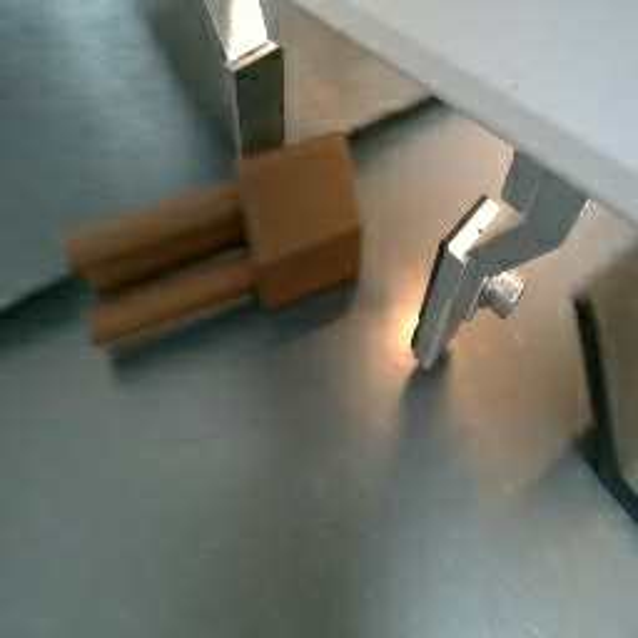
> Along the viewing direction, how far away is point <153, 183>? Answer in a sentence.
As far as I can tell, point <153, 183> is 162 mm from the camera.
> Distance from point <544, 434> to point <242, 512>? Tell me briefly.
The distance separating point <242, 512> and point <544, 434> is roughly 94 mm.
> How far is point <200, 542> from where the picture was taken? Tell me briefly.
The range from the camera to point <200, 542> is 110 mm.
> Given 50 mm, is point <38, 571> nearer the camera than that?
no
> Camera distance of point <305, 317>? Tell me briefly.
The z-distance from the camera to point <305, 317> is 149 mm.
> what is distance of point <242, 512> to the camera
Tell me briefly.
Point <242, 512> appears at a camera distance of 113 mm.
